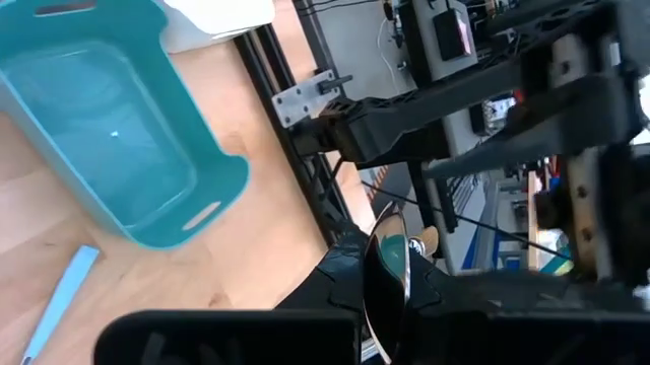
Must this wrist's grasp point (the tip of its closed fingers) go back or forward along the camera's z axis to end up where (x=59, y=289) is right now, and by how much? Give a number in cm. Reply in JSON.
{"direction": "forward", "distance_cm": 16.0}

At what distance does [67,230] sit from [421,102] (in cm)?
40.3

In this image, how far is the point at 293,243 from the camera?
20.22 inches

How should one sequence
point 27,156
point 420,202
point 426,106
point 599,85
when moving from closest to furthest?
point 599,85 → point 27,156 → point 426,106 → point 420,202

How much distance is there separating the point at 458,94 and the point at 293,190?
278mm

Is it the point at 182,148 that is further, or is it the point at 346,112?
the point at 346,112

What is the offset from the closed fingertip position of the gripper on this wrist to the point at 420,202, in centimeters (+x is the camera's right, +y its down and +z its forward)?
(24.9, 2.8, 80.6)

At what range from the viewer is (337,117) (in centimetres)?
45.4

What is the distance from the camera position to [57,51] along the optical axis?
0.287 metres

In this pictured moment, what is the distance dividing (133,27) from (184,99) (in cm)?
7.7

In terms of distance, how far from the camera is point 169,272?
35.0 cm

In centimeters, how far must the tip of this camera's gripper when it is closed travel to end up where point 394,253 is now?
3.1

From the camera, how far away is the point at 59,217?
280 mm

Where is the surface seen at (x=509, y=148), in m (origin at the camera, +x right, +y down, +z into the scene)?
(0.083, -0.017, 0.150)

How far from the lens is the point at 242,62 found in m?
0.475

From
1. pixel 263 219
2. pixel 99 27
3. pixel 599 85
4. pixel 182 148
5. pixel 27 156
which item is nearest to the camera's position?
pixel 599 85

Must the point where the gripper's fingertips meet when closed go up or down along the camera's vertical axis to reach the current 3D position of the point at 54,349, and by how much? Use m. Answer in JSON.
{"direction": "down", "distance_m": 0.115}

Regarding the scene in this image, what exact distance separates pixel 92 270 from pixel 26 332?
0.059 meters

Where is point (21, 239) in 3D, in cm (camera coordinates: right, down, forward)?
(-24.3, 4.3, 25.9)

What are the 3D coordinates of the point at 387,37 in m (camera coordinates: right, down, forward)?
(0.539, -1.342, 2.954)

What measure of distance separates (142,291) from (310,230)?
0.277 m

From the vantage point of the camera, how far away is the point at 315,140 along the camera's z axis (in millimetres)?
497

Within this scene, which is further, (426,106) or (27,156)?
(426,106)

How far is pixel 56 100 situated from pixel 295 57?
1.219ft

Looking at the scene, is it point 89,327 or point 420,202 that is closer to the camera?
point 89,327

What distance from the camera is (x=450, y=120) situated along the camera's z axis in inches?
31.95

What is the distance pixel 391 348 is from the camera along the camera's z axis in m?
0.072
